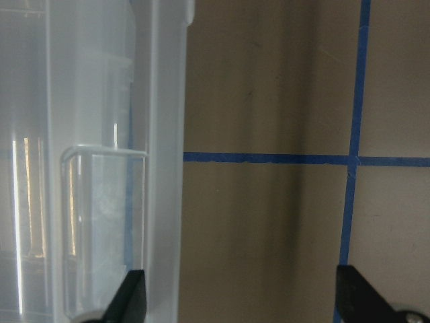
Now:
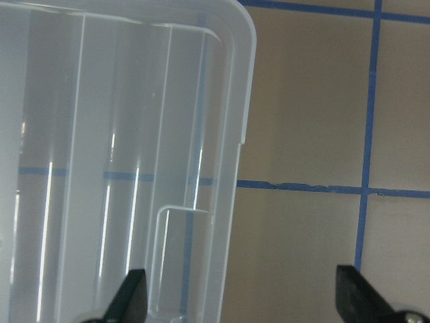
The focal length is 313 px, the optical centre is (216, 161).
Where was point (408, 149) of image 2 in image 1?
out of view
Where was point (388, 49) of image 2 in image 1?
out of view
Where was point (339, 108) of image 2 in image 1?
out of view
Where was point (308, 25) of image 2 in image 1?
out of view
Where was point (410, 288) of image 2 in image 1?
out of view
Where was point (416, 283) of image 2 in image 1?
out of view
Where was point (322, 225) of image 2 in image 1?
out of view
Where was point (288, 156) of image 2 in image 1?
out of view
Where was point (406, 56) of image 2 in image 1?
out of view
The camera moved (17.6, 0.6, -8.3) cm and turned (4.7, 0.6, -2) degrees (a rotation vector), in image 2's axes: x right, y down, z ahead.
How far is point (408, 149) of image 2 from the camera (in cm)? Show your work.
Match in image 1: out of view, so can't triangulate
Depth ~ 43.2 cm
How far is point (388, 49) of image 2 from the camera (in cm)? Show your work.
Match in image 1: out of view, so can't triangulate
Depth ~ 42.2 cm
